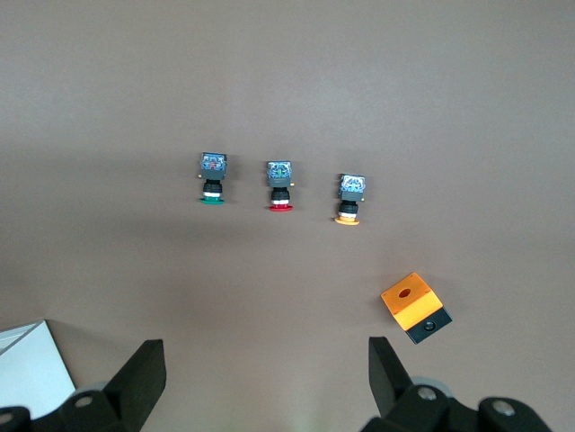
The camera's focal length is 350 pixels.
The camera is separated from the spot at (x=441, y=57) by 20.4 inches.
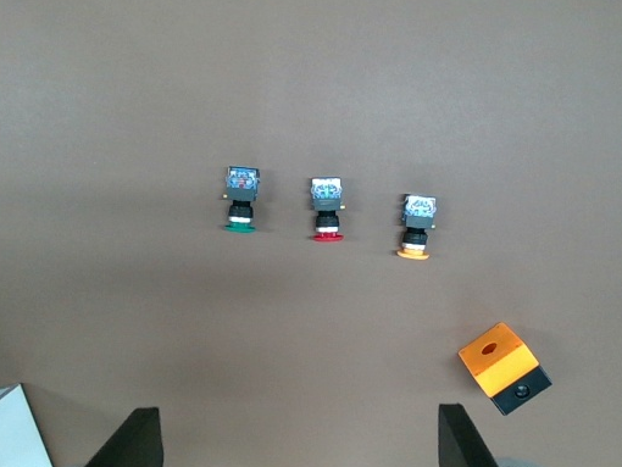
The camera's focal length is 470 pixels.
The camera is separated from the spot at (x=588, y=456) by 25.5 inches.
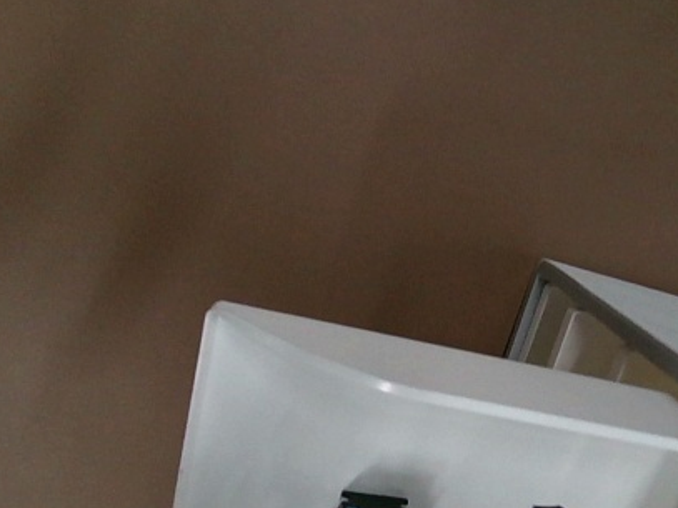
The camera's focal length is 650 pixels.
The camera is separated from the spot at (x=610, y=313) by 14.5 inches.
